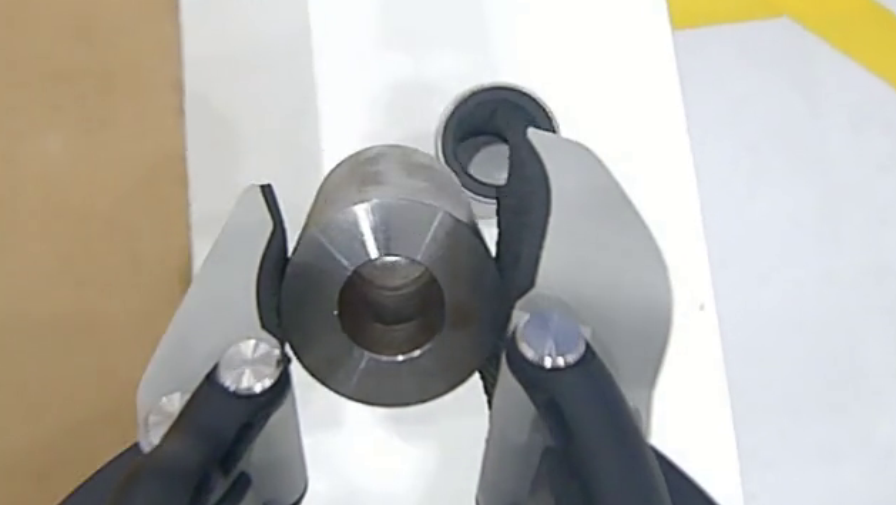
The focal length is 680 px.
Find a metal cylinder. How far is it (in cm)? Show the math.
Location: (391, 296)
Endpoints: (285, 276), (496, 276)
Size in pixels = 496 - 285 = 211 px
Actual size ≈ 3.4 cm
Distance = focal length * actual size / size in pixels = 680 * 3.4 / 211 = 11.0 cm
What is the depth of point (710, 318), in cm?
33.4
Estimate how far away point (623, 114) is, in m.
0.35
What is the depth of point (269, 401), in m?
0.09
